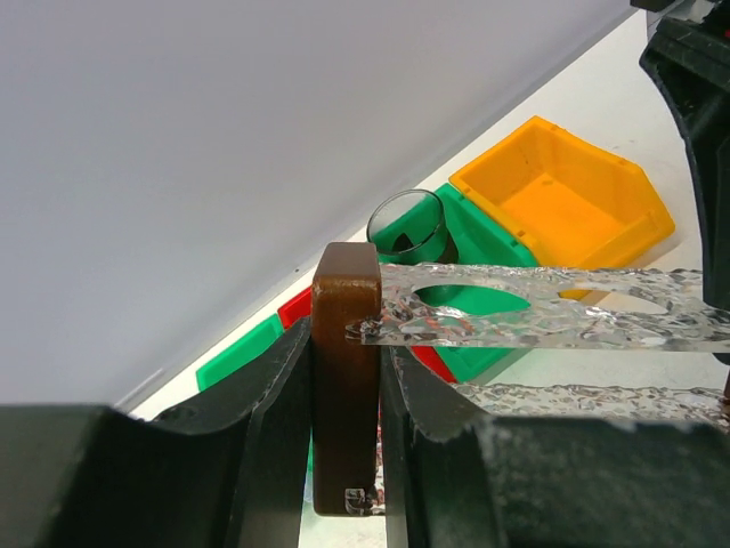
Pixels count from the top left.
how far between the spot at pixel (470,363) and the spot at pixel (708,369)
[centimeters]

Roughly 18.7 centimeters in a straight line.

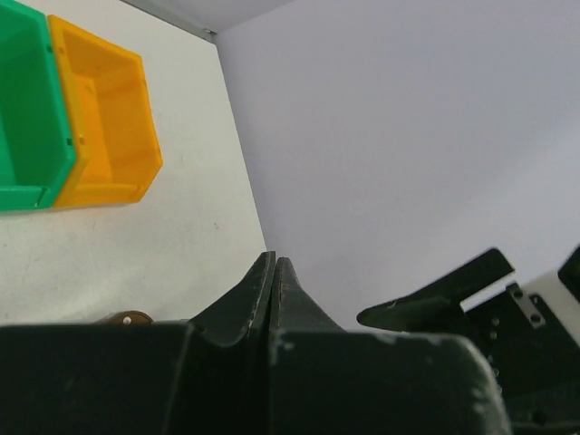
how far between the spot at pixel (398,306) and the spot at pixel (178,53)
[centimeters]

Roughly 62.3 centimeters in a straight line.

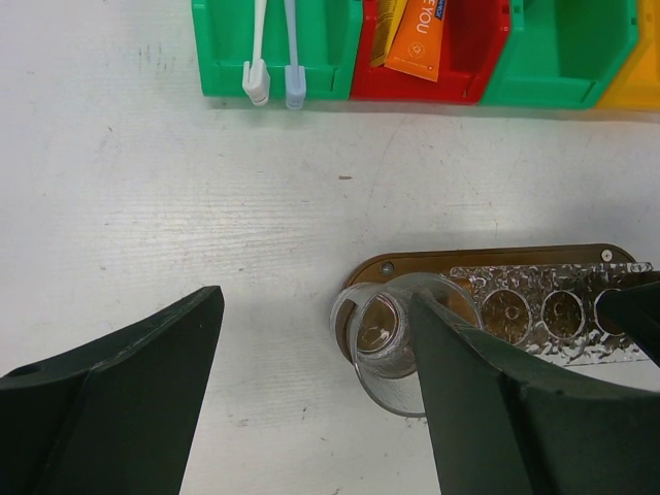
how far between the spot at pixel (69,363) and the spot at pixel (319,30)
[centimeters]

Roughly 36.3 centimeters in a straight line.

